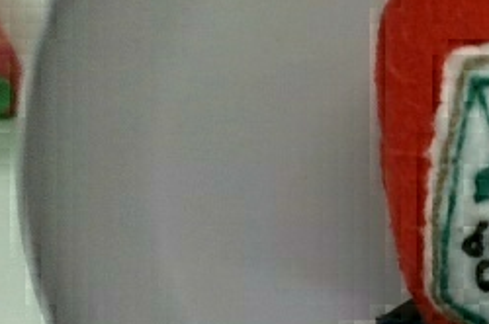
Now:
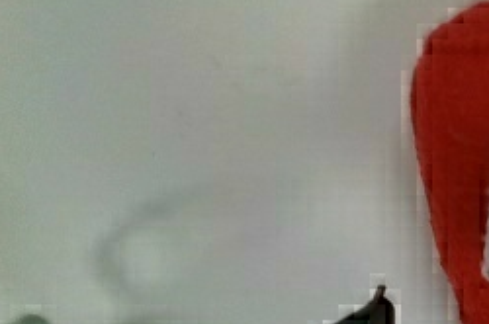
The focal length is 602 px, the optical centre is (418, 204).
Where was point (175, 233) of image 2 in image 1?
out of view
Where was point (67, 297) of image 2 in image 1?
out of view
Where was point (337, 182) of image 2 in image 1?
out of view
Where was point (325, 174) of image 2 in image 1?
out of view
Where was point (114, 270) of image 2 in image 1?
out of view
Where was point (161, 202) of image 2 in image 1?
out of view
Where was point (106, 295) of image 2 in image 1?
out of view
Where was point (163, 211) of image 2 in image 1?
out of view
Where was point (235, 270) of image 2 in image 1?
out of view
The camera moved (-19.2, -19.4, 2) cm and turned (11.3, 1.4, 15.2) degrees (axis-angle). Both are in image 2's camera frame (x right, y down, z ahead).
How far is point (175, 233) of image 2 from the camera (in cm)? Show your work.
In image 1: out of view, so can't triangulate
Depth by eye ≈ 20.7 cm
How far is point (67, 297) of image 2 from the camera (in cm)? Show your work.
In image 1: out of view, so can't triangulate
Depth by eye ≈ 20.6 cm
